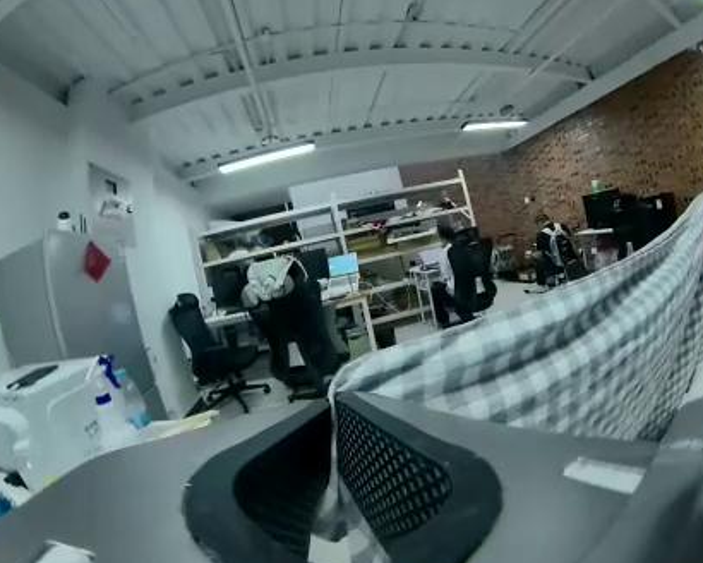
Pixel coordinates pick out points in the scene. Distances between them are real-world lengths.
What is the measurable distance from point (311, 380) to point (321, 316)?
0.41m

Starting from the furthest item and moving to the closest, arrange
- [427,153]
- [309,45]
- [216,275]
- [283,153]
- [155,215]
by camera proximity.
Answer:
[427,153] > [216,275] > [283,153] > [155,215] > [309,45]

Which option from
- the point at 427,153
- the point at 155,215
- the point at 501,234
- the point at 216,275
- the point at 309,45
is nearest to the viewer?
the point at 309,45

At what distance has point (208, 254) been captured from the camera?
3017 mm

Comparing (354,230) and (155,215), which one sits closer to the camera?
(155,215)

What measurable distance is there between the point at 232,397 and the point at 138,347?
1.33 meters

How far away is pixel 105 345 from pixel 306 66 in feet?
7.83

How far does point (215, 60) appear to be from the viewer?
1418mm

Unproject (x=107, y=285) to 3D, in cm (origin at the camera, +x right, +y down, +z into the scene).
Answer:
(-114.2, 4.0, 90.8)

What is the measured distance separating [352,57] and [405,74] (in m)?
0.77

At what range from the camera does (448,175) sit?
5250 mm

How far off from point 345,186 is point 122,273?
4.13m

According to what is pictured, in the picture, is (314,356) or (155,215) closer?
(314,356)

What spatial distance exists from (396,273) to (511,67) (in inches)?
114.74

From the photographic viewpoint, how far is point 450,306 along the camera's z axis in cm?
291.2

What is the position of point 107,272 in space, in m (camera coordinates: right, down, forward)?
(-1.161, -0.026, 0.921)

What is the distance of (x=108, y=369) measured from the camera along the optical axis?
0.38 metres

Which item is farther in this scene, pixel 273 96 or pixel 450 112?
pixel 450 112

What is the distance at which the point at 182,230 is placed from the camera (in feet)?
8.99

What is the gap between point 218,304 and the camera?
2.75 metres

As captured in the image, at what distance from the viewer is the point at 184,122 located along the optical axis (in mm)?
2028

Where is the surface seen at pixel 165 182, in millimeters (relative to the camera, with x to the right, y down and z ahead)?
(-2161, -1143, 2423)

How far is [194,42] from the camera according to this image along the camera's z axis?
116.7 centimetres
